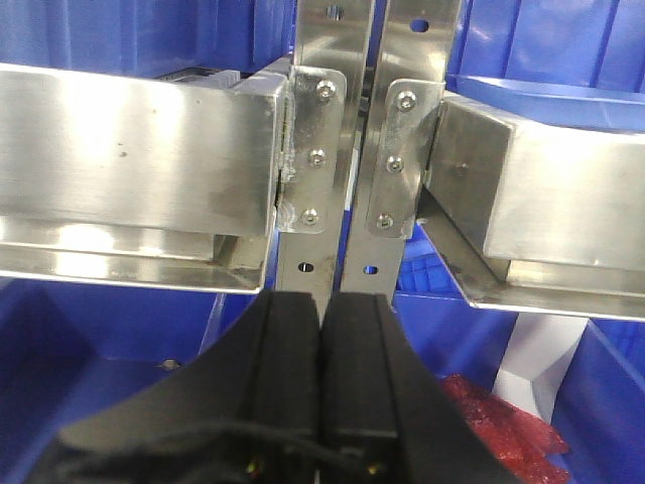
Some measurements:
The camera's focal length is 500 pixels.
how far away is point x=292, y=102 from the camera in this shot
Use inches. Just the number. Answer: 13.2
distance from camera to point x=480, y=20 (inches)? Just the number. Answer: 25.6
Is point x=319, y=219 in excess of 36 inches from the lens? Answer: Nope.
